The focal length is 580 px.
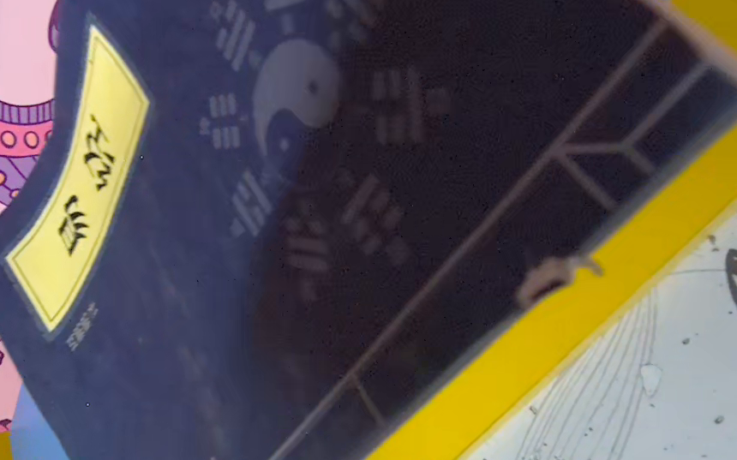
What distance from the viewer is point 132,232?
148mm

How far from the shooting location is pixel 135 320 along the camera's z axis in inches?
6.01

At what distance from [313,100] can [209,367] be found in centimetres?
6.8

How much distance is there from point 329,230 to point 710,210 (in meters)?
0.159

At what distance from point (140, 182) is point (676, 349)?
0.195m

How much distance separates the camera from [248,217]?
0.383 feet

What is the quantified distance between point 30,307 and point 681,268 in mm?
230

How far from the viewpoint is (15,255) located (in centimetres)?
18.9

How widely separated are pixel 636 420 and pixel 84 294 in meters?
0.204

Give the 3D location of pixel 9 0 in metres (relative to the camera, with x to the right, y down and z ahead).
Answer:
(-0.210, -0.126, 0.307)

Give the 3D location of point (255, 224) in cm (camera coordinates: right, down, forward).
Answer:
(-2.3, -0.1, 11.6)

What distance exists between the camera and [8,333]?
19.8cm

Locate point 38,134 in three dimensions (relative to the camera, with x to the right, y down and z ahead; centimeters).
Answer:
(-23.6, -6.4, 38.2)

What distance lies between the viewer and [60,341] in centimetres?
17.9

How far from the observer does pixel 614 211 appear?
0.236 feet

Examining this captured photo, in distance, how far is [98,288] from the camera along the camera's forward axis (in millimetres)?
162

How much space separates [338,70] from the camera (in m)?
0.094
